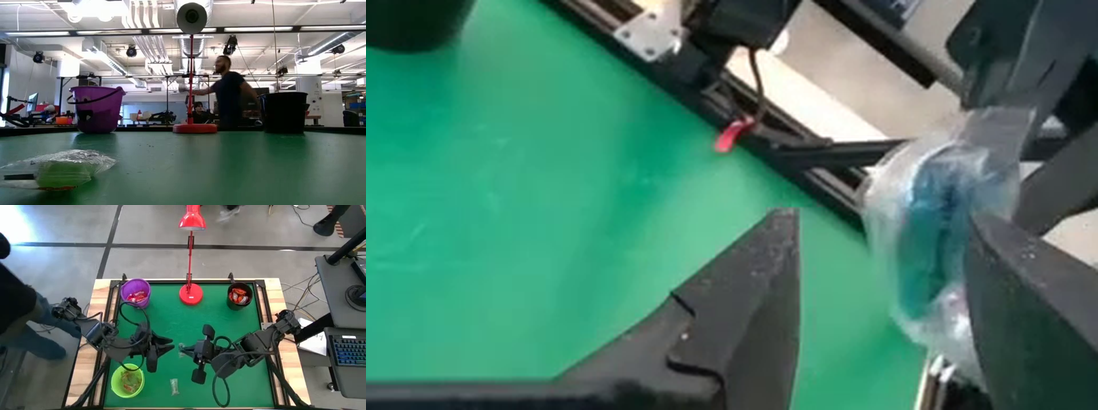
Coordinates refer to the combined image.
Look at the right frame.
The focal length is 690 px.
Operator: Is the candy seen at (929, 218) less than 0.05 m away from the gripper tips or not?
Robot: Yes
